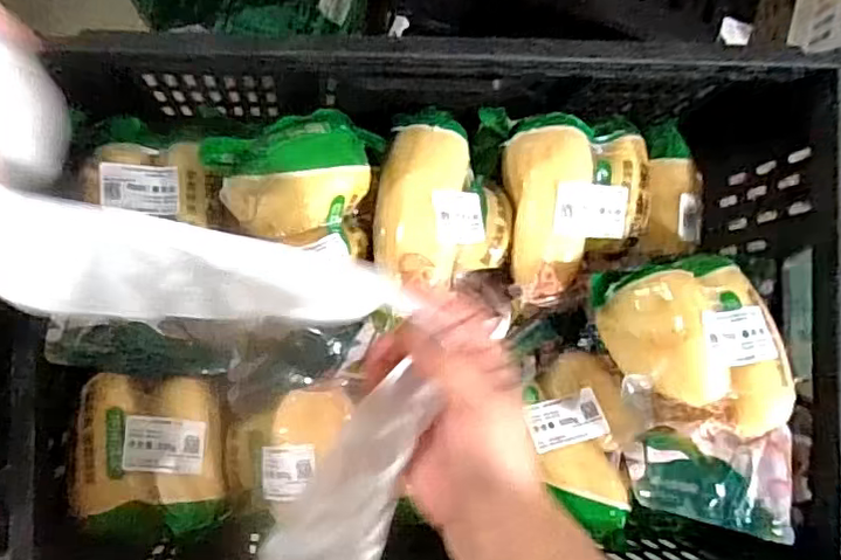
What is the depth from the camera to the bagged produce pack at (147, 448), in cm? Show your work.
Edge pixels: (147, 379), (147, 543)
Physical size across the line of sight ≈ 12.4 cm
Apparent size = 543 - 379 = 164 px
Focal length ≈ 680 px
Distance = focal length * physical size / apparent size = 680 * 12.4 / 164 = 51.4 cm
